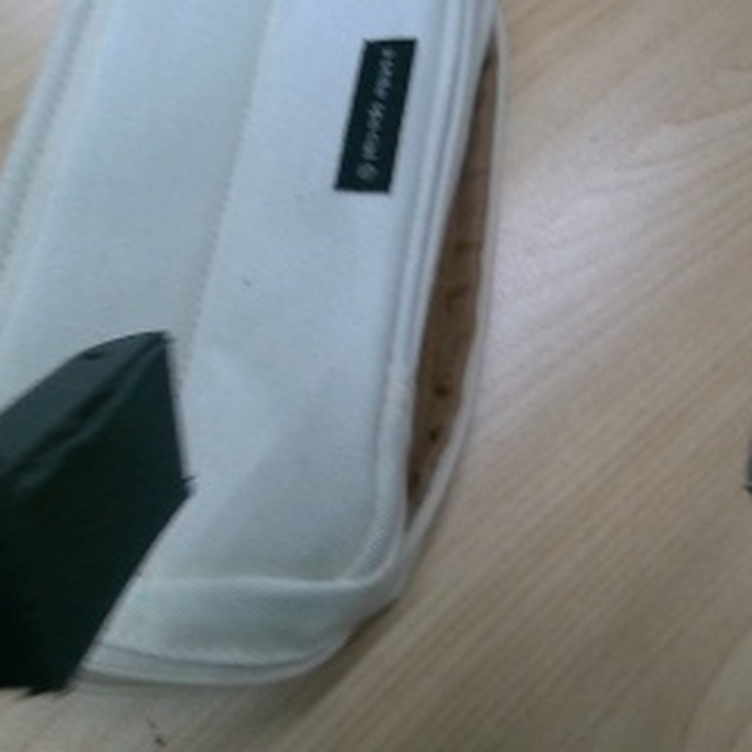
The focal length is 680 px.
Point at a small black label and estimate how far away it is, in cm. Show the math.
Pixel: (386, 54)
Edge pixels: (353, 110), (402, 119)
Size in the image = √((402 − 353)² + (119 − 110)²) = 50 px
True size ≈ 1.5 cm
Distance from the camera = focal length × true size ÷ size in the image = 680 × 1.5 ÷ 50 = 20.4 cm
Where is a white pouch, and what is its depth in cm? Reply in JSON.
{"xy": [220, 211], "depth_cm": 18.9}
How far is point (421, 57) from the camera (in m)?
0.205
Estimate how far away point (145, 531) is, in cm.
8.4
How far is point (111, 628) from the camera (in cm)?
15.6
